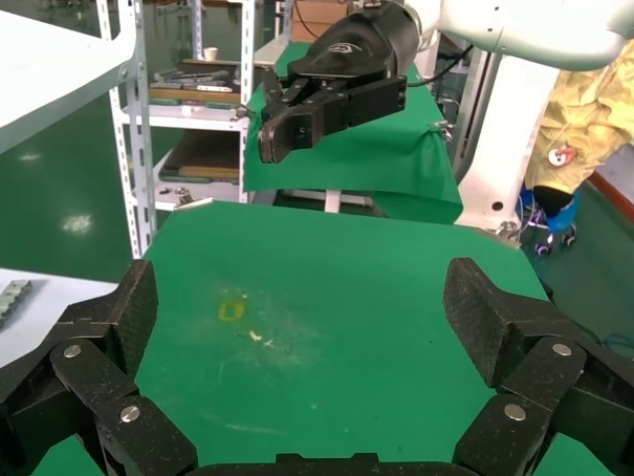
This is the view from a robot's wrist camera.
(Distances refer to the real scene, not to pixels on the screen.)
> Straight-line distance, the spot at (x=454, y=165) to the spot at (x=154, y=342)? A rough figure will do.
1.5 meters
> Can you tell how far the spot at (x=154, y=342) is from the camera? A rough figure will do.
0.5 meters
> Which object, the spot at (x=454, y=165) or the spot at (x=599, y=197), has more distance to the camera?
The spot at (x=599, y=197)
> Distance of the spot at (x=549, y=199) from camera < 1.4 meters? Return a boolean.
False
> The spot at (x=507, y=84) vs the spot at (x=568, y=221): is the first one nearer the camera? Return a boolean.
True
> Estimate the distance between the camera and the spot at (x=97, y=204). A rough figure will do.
2.1 meters
